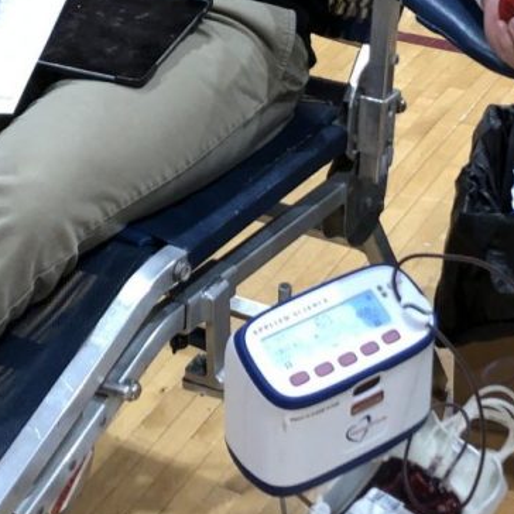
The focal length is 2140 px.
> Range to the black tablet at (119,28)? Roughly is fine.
3.0 m.
